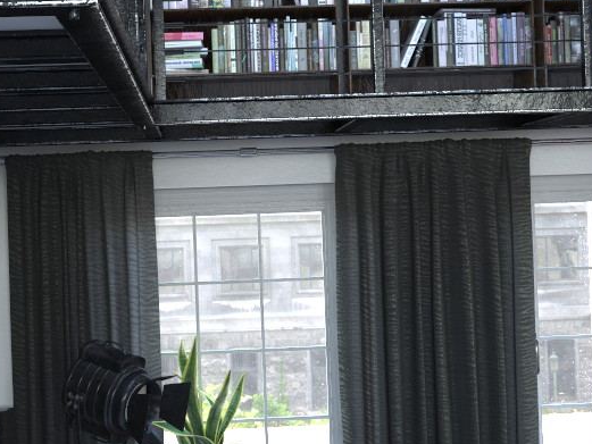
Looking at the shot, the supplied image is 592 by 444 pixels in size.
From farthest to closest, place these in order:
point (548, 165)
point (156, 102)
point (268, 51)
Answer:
point (548, 165), point (268, 51), point (156, 102)

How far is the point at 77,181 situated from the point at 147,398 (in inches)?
49.4

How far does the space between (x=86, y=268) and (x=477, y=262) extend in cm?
185

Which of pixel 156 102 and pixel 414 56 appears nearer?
pixel 156 102

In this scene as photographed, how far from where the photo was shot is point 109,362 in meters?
3.98

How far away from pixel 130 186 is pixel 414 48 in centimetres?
146

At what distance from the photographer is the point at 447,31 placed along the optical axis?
464 cm

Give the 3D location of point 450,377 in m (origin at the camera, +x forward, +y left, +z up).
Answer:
(4.84, -0.73, -0.74)

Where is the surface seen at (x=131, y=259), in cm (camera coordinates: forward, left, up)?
(470, 77, -18)

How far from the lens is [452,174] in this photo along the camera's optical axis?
481 cm

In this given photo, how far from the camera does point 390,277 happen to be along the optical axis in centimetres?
476

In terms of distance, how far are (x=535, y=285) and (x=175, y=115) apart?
7.18ft

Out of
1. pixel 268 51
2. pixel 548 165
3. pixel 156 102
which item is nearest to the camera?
pixel 156 102

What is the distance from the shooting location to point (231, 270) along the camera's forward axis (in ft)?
16.3

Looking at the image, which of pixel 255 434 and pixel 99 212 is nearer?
pixel 99 212

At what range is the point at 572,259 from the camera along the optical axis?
513 cm

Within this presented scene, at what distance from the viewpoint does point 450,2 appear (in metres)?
4.61

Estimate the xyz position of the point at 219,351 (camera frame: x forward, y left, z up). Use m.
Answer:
(4.94, 0.37, -0.64)

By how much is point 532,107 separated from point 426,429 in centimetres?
166

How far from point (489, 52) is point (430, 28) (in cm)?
29

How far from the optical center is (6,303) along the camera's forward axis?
4.71 metres

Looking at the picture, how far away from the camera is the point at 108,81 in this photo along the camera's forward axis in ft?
8.32
